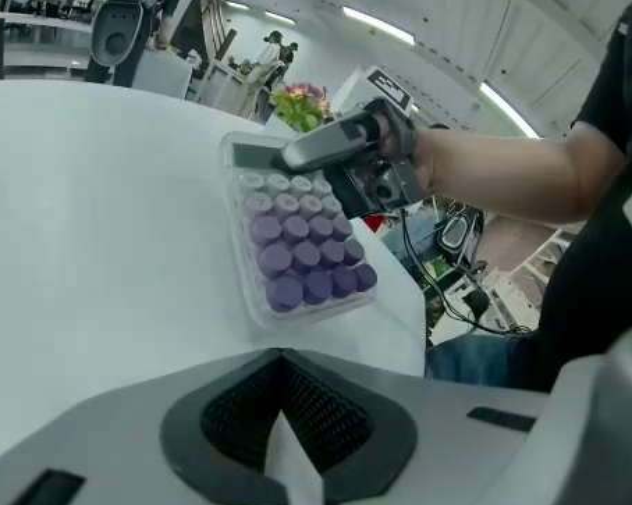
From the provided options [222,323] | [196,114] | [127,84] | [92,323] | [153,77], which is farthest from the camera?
[153,77]

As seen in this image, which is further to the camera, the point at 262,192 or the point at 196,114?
the point at 196,114

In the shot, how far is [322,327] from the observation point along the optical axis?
0.197 metres

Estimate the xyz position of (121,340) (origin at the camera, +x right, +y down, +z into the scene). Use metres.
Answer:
(-0.099, 0.048, 0.078)

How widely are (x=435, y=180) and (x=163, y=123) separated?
0.378 m

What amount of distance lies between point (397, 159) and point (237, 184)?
169 mm

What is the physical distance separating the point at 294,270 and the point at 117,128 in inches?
10.12

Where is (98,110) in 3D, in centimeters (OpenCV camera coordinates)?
(-25.6, -17.6, 13.9)

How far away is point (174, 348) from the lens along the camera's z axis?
0.319 ft

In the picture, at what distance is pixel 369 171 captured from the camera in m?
0.233

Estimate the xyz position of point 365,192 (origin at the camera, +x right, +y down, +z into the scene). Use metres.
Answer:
(0.058, -0.068, 0.239)

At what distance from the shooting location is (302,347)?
0.167 m

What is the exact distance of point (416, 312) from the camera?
0.393m

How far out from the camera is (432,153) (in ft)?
0.774

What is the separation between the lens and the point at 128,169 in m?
0.137

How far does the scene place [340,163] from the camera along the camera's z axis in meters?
0.224

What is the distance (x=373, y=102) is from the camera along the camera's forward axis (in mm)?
187

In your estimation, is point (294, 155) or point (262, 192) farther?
point (294, 155)

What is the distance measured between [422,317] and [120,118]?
0.581 metres

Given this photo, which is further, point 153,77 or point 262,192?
point 153,77

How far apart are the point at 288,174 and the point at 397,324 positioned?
0.266 meters

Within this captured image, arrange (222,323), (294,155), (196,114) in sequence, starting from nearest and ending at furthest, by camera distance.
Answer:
(222,323), (294,155), (196,114)

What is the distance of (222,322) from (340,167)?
194mm
